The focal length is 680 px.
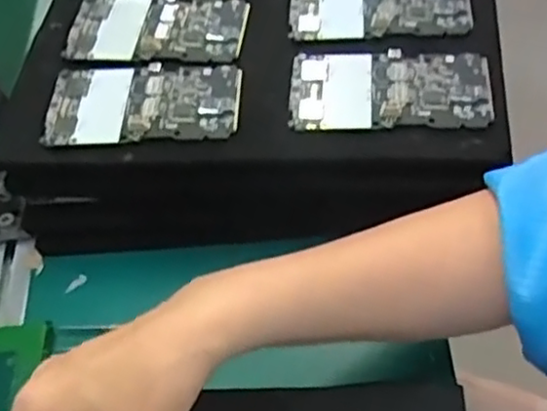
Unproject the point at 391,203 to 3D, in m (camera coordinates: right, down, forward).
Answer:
(0.078, -0.001, 0.448)

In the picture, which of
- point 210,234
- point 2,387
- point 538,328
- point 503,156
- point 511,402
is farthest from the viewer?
point 511,402

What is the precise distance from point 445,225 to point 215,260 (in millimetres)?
205

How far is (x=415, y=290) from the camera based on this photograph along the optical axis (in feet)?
1.130

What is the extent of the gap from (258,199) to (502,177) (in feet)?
0.545

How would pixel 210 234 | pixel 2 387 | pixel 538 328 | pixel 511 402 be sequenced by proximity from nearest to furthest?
pixel 538 328 → pixel 2 387 → pixel 210 234 → pixel 511 402

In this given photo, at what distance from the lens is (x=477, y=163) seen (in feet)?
1.342

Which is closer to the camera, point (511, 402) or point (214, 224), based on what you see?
point (214, 224)

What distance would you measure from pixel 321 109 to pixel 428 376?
18.5 centimetres

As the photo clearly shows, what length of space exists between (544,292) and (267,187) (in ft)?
0.629

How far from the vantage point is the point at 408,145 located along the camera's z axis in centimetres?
41.9

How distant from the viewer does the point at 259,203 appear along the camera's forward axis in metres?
0.468

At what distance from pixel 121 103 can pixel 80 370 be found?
0.687ft

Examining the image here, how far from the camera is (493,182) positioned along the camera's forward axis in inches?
14.60

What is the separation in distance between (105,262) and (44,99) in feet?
0.413

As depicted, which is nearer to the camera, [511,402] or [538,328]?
[538,328]

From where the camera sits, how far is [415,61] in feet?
1.487

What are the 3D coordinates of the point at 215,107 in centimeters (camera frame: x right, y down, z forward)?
(-3.7, -6.4, 45.5)

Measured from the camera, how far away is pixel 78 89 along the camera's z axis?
47.6 cm

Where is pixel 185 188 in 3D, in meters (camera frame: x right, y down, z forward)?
(-0.059, -0.011, 0.469)

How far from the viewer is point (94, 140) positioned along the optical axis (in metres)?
0.452

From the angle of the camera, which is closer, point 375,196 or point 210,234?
point 375,196

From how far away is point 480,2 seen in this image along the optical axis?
0.480 meters
